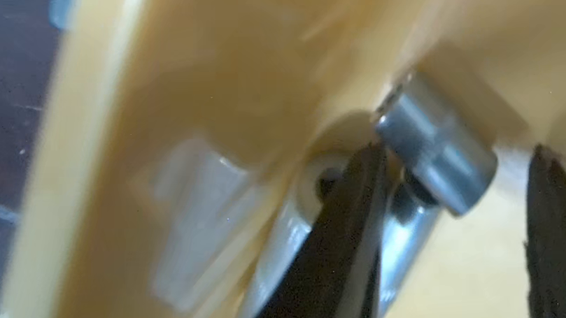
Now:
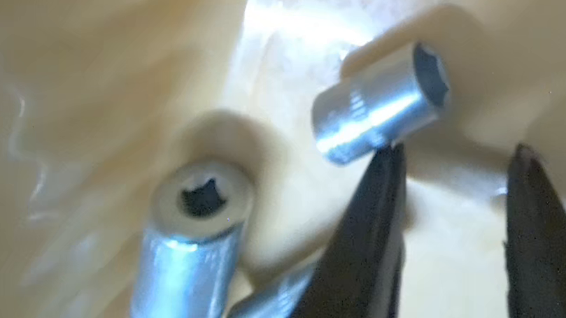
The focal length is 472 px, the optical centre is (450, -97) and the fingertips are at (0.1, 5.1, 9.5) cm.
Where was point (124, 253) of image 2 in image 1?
[266, 226]
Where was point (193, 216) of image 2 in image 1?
[321, 199]
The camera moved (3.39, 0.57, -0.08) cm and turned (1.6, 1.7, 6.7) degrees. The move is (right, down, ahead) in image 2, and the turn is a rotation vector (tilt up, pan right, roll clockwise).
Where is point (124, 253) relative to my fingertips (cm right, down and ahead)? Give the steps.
In image 1: (266, 226)
Lens distortion: small
Without the rotation = (266, 226) rotated by (-1.6, -1.7, -6.7) degrees = (287, 270)
Parallax in x = 287 - 124 = 163 px
Pixels from centre = 287 - 450 = -163 px
Depth = (focal length · move right - pixels from centre · move ahead) / parallax = (472 · 3.39 - (-163) · (-0.08)) / 163 = (1600.08 - 13.04) / 163 = 1587.04 / 163 = 9.7 cm
Right of the camera ≈ -6.8 cm
Down from the camera ≈ 6.8 cm
From the fingertips = (right, down, depth) - fingertips = (-6.8, 6.8, 9.7) - (0.1, 5.1, 9.5) = (-6.9, 1.7, 0.2) cm
If I closed now, would that point be between the fingertips? no
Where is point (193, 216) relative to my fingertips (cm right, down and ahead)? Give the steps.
In image 1: (321, 199)
Lens distortion: small
Without the rotation = (321, 199) rotated by (-1.6, -1.7, -6.7) degrees = (341, 234)
Parallax in x = 341 - 193 = 148 px
Pixels from centre = 341 - 450 = -109 px
Depth = (focal length · move right - pixels from centre · move ahead) / parallax = (472 · 3.39 - (-109) · (-0.08)) / 148 = (1600.08 - 8.72) / 148 = 1591.36 / 148 = 10.8 cm
Right of the camera ≈ -5.9 cm
Down from the camera ≈ 6.7 cm
From the fingertips = (right, down, depth) - fingertips = (-5.9, 6.7, 10.8) - (0.1, 5.1, 9.5) = (-6.0, 1.6, 1.3) cm
If I closed now, would that point be between the fingertips? no
